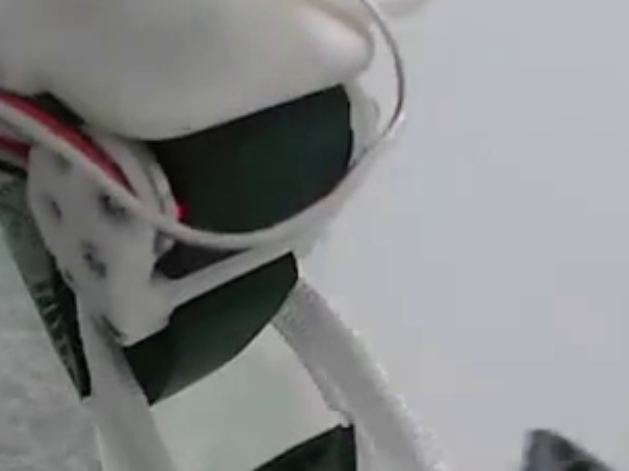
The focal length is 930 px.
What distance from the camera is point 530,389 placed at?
46.0 cm

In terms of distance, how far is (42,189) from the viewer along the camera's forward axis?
0.13 metres

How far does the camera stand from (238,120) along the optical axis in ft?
0.42

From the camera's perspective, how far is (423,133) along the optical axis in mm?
517

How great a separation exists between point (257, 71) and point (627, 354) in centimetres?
35.1

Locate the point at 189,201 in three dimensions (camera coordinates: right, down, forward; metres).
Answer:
(-0.017, -0.005, 0.130)

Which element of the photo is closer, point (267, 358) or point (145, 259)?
point (145, 259)

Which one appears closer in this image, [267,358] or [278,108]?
[278,108]

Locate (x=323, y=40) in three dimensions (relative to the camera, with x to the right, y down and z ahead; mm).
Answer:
(1, -27, 131)

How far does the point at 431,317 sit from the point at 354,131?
370mm

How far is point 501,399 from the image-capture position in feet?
1.54

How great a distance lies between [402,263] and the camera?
516 millimetres

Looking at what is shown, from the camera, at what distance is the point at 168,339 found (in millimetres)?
153

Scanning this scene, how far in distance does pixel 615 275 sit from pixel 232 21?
1.157 feet

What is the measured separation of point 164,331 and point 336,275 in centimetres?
39.3

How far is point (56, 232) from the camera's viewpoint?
136 mm

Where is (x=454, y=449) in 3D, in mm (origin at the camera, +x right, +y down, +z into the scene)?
(73, 113, 482)

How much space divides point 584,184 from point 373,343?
14.8cm

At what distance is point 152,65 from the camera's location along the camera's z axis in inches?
4.84
